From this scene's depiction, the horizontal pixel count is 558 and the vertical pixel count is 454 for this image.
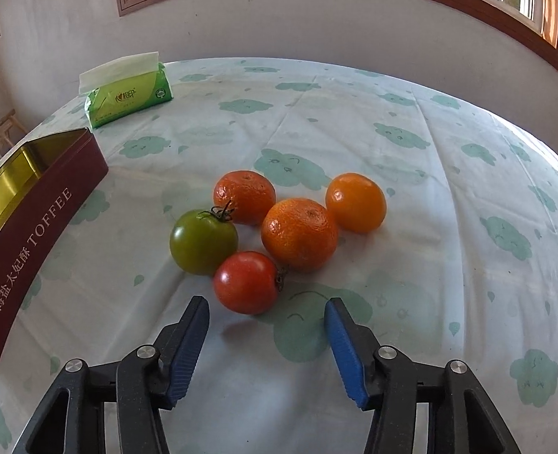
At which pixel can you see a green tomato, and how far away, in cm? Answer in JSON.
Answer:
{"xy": [203, 242], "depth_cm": 12.2}

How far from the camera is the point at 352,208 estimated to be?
14.7 cm

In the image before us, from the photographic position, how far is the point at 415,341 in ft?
0.374

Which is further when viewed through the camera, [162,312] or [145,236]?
[145,236]

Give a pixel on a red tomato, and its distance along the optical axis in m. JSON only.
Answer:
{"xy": [247, 282], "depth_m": 0.111}

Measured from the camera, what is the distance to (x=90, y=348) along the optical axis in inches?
4.20

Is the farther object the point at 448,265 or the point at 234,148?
the point at 234,148

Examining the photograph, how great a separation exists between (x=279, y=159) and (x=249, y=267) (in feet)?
0.415

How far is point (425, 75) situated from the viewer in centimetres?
53.2

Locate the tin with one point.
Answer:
(31, 236)

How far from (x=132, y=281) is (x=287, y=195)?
12.2cm

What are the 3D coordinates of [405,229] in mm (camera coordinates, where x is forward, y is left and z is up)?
(164, -88, -1)

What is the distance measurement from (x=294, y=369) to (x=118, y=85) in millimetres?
397

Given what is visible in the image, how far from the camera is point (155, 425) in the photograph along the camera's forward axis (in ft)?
0.143

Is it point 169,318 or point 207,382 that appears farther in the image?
point 169,318

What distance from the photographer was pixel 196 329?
3.87 inches

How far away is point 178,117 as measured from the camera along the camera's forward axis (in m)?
0.285

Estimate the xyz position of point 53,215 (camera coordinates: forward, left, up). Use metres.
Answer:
(0.154, 0.189, 0.012)

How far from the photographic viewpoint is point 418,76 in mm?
543

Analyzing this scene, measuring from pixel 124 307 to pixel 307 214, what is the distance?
0.387 feet
